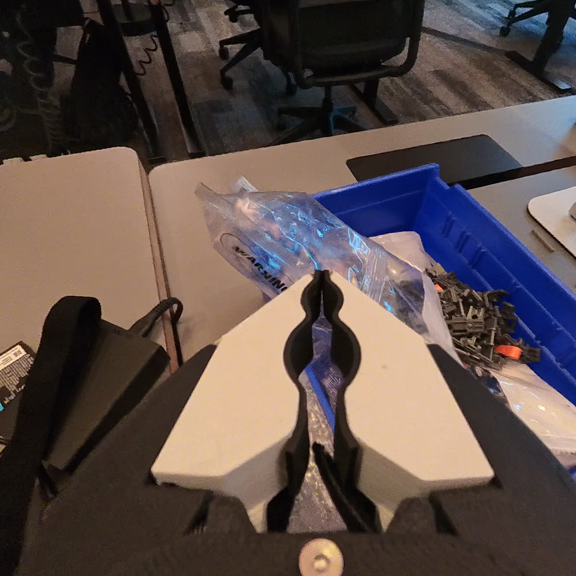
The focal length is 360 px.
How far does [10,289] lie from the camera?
1.197ft

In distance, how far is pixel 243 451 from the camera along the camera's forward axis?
67 mm

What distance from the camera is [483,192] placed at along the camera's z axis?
1.589 ft

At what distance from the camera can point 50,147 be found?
64.02 inches

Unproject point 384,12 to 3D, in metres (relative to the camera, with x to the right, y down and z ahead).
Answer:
(0.332, -0.905, 1.240)

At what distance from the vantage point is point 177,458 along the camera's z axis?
0.067m

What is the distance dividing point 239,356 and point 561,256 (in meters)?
0.473

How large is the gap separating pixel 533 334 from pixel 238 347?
0.295 metres

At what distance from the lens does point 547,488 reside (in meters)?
0.055

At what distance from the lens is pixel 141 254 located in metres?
0.386

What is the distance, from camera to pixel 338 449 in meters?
0.074

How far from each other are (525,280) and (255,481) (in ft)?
0.995

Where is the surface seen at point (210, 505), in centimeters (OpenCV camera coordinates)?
(-1.3, 3.7, 5.9)

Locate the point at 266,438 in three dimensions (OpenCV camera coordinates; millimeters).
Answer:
(-4, 30, 69)

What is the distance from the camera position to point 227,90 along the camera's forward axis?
2212 mm
